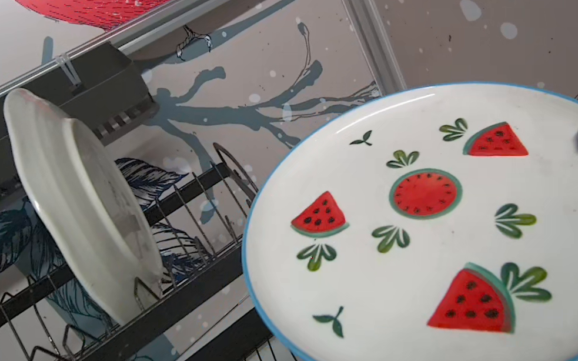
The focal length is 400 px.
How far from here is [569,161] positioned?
19.8 cm

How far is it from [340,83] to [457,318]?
2.043ft

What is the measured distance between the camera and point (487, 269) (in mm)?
176

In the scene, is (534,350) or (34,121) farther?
(34,121)

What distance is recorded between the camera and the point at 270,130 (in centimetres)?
70.3

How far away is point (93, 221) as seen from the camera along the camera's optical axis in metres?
0.253

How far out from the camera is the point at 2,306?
0.409 meters

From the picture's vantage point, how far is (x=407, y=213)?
0.216 meters

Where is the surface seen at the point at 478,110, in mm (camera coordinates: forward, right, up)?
(253, 126, 43)

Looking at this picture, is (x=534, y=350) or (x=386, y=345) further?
(x=386, y=345)

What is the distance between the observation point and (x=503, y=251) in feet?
0.588

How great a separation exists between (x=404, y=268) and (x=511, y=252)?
4.9cm

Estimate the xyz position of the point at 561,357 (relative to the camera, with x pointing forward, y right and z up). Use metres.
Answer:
(0.138, 0.098, -0.059)

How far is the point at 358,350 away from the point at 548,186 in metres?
0.125

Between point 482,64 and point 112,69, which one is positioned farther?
point 482,64

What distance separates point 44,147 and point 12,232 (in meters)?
0.397

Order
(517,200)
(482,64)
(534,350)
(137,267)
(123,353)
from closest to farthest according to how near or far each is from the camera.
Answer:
1. (534,350)
2. (517,200)
3. (123,353)
4. (137,267)
5. (482,64)

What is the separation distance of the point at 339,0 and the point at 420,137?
0.538 m

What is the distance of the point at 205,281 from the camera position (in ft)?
0.842

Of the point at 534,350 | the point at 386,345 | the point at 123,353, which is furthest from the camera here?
the point at 123,353

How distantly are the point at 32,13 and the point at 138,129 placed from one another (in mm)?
189

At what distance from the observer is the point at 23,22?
53.6 centimetres

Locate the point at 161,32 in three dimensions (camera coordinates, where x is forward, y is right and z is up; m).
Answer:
(0.553, -0.172, 0.192)
